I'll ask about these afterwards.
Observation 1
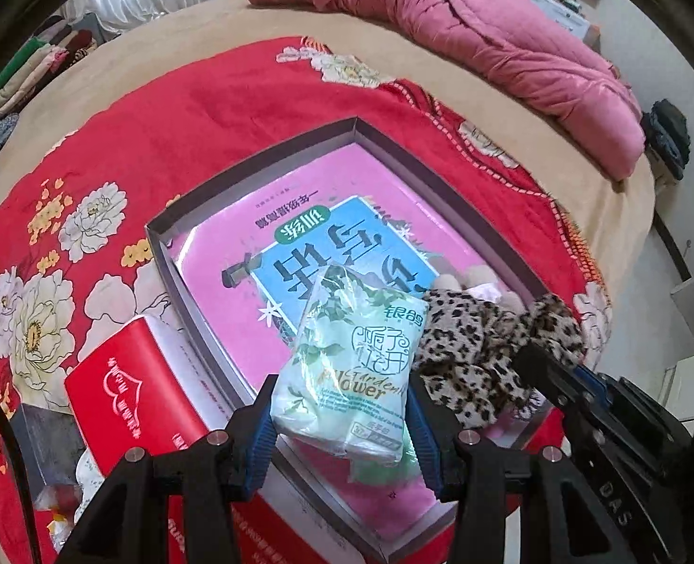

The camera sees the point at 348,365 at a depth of 10.2 cm.
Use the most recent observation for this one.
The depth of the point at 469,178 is 27.0 cm.
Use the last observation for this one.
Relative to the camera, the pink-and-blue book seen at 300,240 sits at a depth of 22.7 cm.
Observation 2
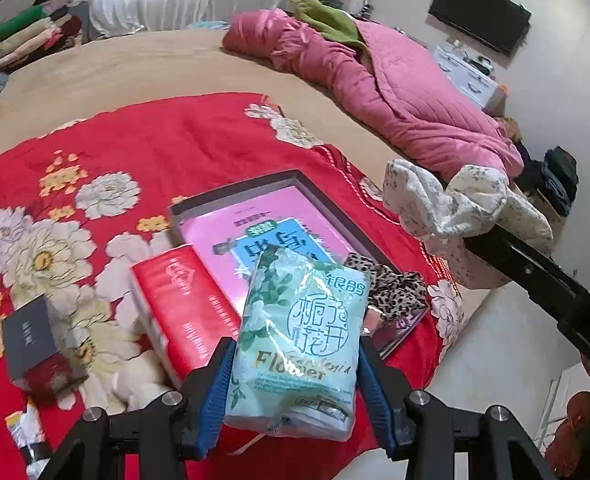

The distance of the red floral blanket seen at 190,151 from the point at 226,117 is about 13.8 cm.
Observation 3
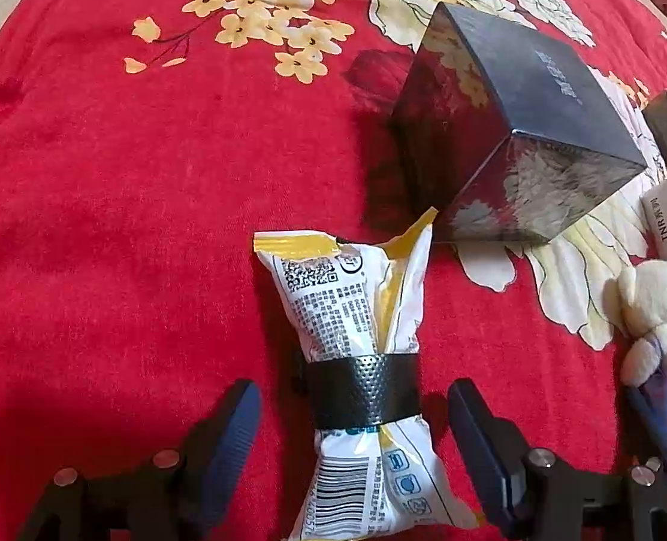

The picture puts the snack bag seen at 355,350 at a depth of 9.8 cm.
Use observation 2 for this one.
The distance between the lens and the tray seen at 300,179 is 46.6 cm.
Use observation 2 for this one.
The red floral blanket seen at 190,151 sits 47.5 cm from the camera.
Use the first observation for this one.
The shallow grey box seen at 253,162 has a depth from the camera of 23.3 cm.
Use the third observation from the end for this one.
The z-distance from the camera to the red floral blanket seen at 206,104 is 30.6 cm.
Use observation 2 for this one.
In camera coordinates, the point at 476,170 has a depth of 10.4 cm.
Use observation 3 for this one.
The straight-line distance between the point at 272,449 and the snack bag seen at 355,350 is 4.4 cm.
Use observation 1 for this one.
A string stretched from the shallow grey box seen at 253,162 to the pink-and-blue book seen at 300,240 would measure 8.7 cm.
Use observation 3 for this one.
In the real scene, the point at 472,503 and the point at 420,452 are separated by 4.8 cm, point to point.
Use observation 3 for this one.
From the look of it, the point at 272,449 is 10.6 cm from the camera.
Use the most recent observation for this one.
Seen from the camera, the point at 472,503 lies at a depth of 10.9 cm.
